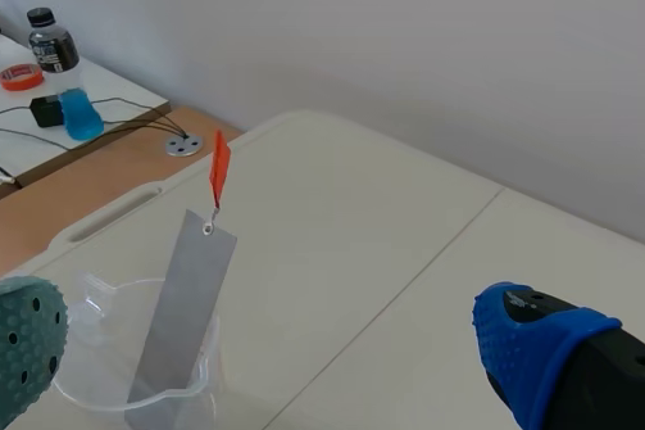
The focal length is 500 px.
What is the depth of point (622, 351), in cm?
7.8
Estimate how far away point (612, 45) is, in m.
0.484
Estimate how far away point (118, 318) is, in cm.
31.7
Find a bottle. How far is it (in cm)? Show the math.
Position in the image: (50, 43)
Endpoints: (47, 80), (78, 66)
Span in pixels = sqrt((78 - 47)^2 + (80 - 66)^2) = 34 px
Physical span: about 6.0 cm
Distance from the camera = focal length * physical span / span in pixels = 500 * 6.0 / 34 = 88.2 cm
